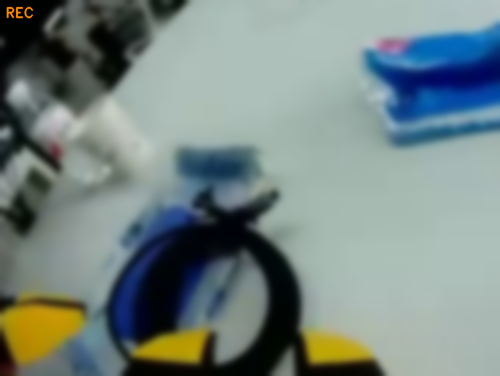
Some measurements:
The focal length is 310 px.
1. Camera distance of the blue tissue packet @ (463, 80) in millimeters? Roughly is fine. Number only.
159
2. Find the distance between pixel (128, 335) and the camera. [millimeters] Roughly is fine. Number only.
172
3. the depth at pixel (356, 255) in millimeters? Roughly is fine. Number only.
150
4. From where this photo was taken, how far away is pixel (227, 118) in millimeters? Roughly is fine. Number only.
293
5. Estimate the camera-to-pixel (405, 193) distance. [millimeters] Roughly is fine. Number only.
153
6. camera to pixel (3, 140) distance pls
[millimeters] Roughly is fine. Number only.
406
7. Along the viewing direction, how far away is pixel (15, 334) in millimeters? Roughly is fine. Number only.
107
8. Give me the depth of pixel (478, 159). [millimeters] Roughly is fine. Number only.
137
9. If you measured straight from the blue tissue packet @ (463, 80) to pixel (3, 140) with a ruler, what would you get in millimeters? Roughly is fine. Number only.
621
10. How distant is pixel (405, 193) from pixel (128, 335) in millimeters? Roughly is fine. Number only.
189
